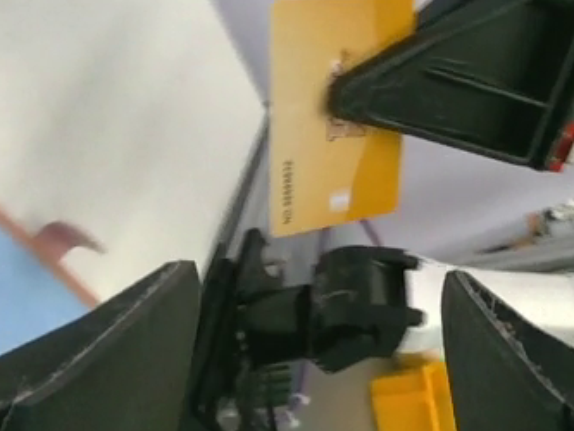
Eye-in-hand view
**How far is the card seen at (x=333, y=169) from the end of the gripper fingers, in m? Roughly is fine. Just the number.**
0.10

